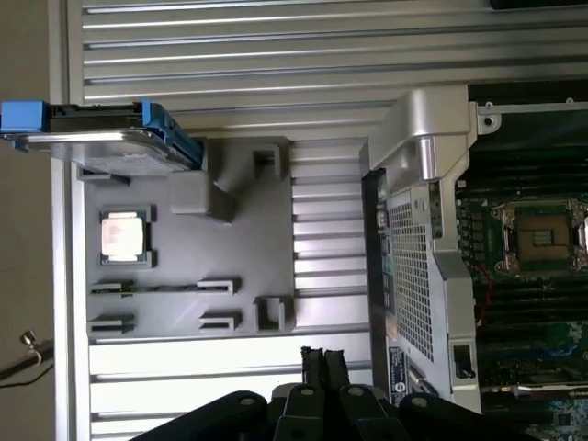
(1) So how far away from us is the spot at (214, 408) in this picture? Round it.
Solution: about 10 centimeters
(2) Please compare the spot at (504, 390) and the spot at (399, 130) and say which is nearer to the camera.
Solution: the spot at (399, 130)
(3) The spot at (110, 110) and the spot at (495, 221): which is further from the camera?
Solution: the spot at (495, 221)
(4) What is the direct line distance between the spot at (495, 280) and the spot at (93, 95)? Round it.
Solution: about 47 centimeters
(5) What's the depth of the spot at (495, 280) in this frame? Round it.
Solution: about 37 centimeters
(6) Find the distance between the spot at (93, 95) and the camera. Round it.
Solution: about 39 centimeters
